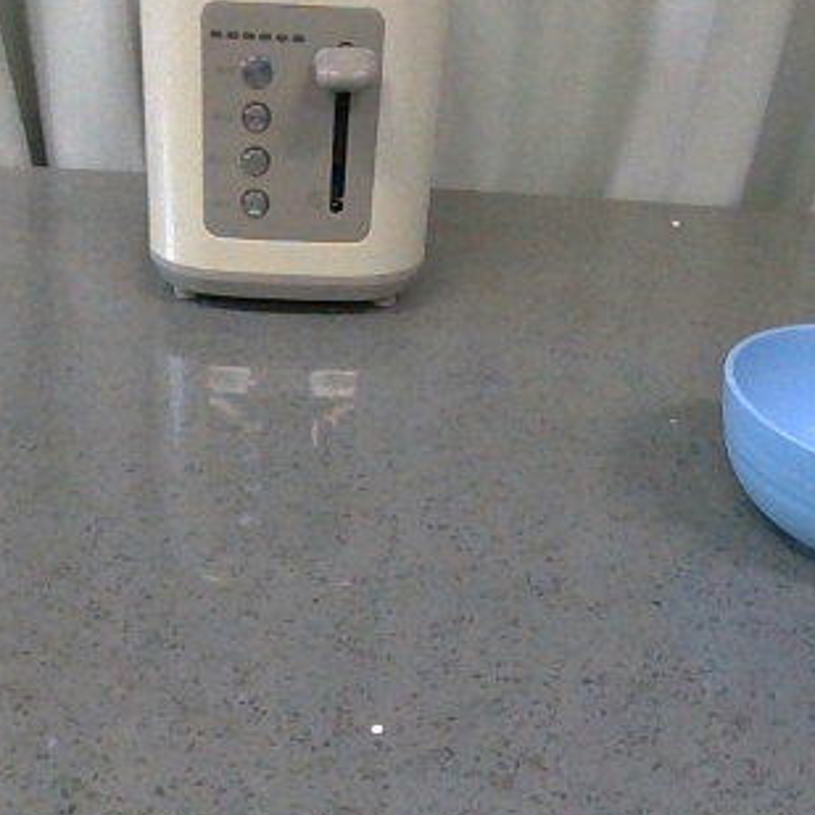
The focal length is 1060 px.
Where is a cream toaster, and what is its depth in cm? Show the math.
Location: (291, 17)
Edges: (147, 96), (437, 105)
Span in the image = sqrt((437 - 147)^2 + (105 - 96)^2) = 290 px
True span: about 14.0 cm
Depth = focal length * true span / span in the image = 1060 * 14.0 / 290 = 51.2 cm
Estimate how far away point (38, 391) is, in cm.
47.7
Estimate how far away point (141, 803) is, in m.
0.276
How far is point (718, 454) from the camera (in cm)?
44.7
